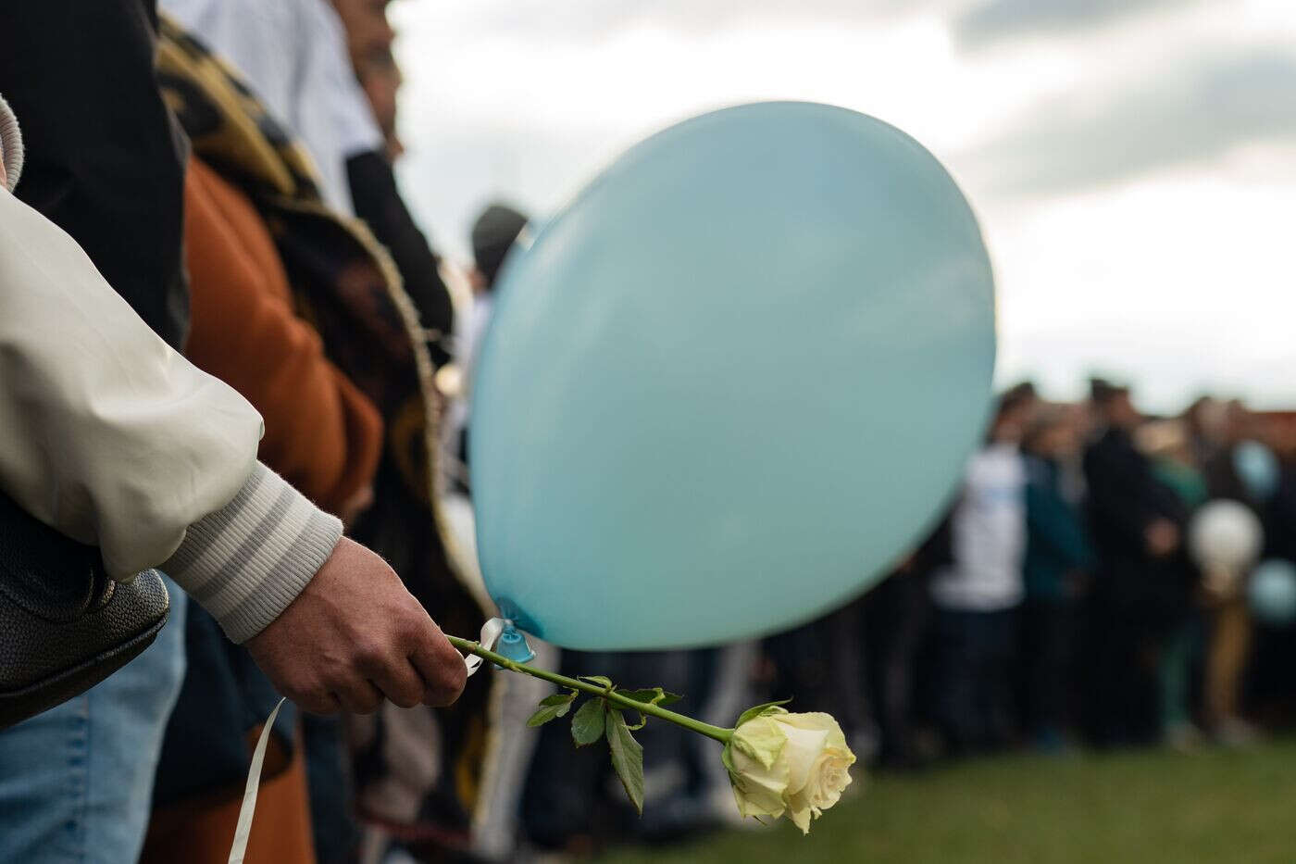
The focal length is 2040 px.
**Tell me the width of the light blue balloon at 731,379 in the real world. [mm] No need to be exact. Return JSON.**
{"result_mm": 253}

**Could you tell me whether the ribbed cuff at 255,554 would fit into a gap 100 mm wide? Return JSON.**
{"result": true}

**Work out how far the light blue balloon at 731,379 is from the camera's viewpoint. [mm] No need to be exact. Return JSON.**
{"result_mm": 1044}

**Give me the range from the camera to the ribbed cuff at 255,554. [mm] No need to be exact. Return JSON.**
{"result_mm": 947}

